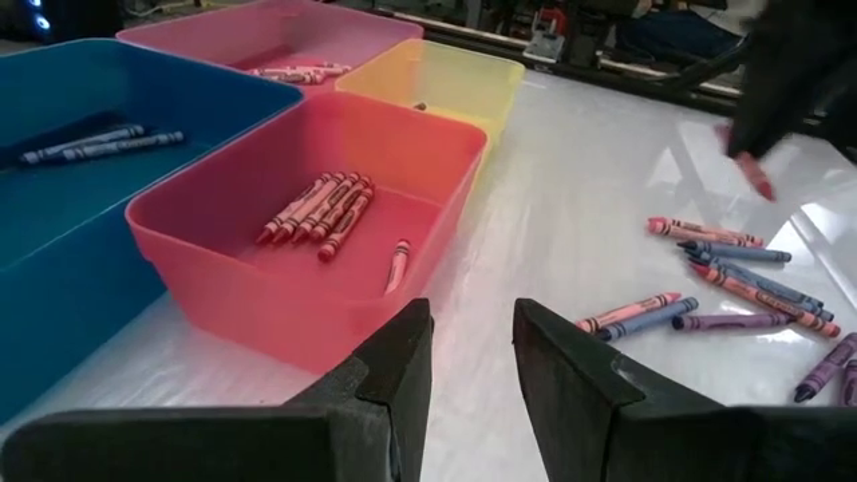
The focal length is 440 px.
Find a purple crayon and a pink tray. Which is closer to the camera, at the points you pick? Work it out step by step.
Purple crayon: pixel (813, 382), depth ≈ 24.1 cm
Pink tray: pixel (299, 307), depth ≈ 17.2 cm
Compare the depths: 17.2 < 24.1
Answer: pink tray
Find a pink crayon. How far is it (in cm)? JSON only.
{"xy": [596, 322], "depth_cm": 25.3}
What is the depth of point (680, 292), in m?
0.30
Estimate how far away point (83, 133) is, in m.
0.34
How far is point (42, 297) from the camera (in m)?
0.17
